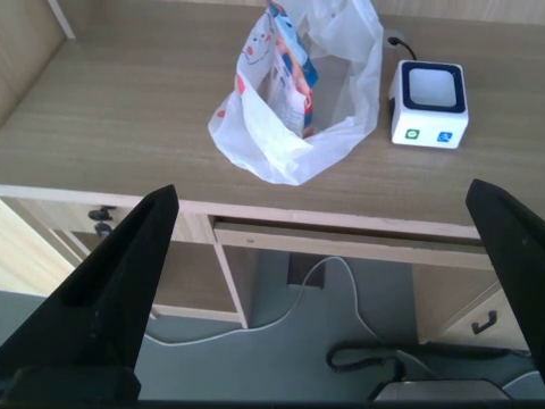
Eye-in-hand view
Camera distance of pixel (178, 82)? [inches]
Approximately 24.0 inches
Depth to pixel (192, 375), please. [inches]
Approximately 39.7 inches
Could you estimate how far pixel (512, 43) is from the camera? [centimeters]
Approximately 67.1 centimeters
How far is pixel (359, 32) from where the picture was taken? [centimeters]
Approximately 57.7 centimeters
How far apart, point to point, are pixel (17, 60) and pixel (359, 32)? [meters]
Approximately 0.525 meters
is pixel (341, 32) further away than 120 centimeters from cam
No
